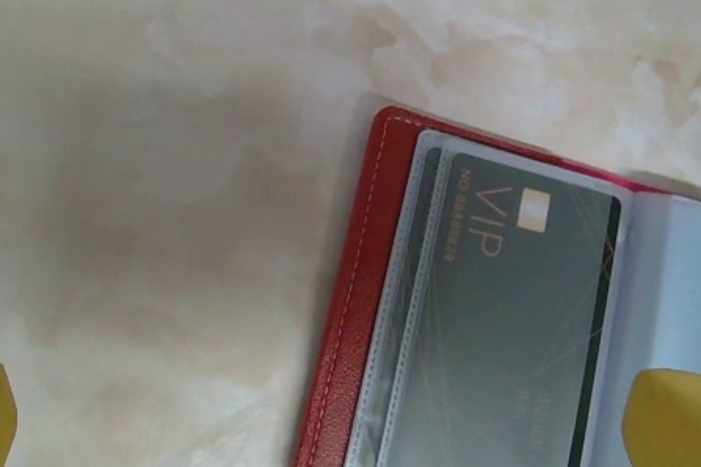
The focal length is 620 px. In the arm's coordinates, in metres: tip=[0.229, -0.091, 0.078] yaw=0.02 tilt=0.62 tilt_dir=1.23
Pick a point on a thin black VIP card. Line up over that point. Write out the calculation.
Thin black VIP card: pixel (501, 365)
Where the gripper would land: (254, 333)
Error right in the image ≈ 0.064 m
Error up in the image ≈ -0.008 m
Image right, in the arm's axes = (cos(yaw), sin(yaw)) = (cos(0.02), sin(0.02)) = (1.000, 0.020)
Image up, in the arm's axes = (-sin(yaw), cos(yaw)) = (-0.020, 1.000)
Move = error right · image right + error up · image up = 0.064 · (1.000, 0.020) + (-0.008) · (-0.020, 1.000) = (0.064, -0.007) m
Goal = tip + move = (0.229, -0.091) + (0.064, -0.007) = (0.293, -0.098) m
Length of the move = √(0.064² + (-0.007)²) = 0.064 m
Already lined up (within 0.02 m)? 0.064 ≥ 0.02, so no
